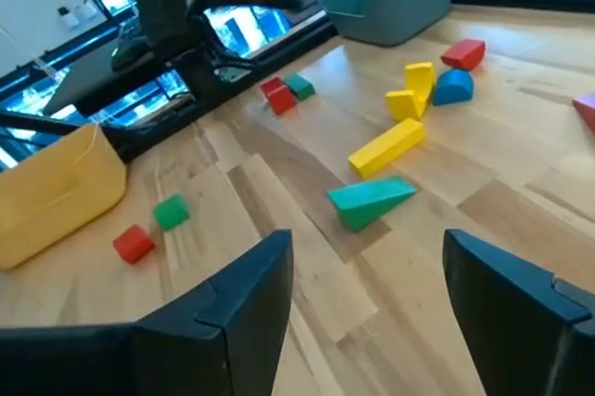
In the gripper's forward direction, the gap from the tips to the green block at (365, 200) measures 18 cm.
